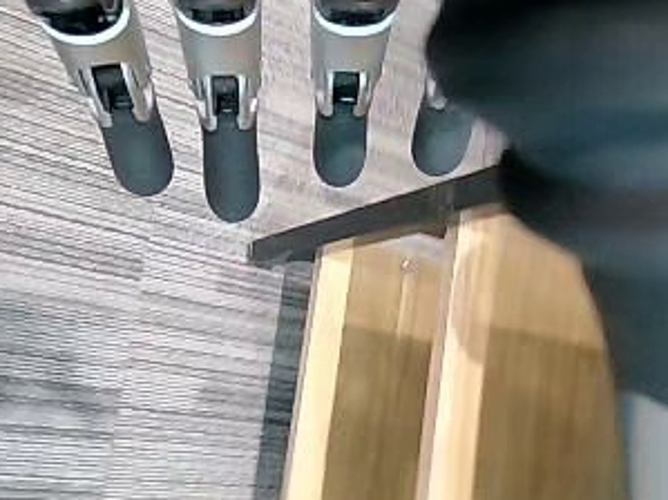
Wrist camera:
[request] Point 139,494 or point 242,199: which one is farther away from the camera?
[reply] Farther: point 139,494
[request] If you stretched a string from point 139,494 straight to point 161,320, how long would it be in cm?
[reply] It comes to 15.1 cm.
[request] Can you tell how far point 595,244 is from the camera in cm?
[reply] Roughly 6.3 cm.
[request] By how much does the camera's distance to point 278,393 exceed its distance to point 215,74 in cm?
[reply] Point 278,393 sits 49.2 cm further back.
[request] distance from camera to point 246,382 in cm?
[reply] Around 61.8 cm.
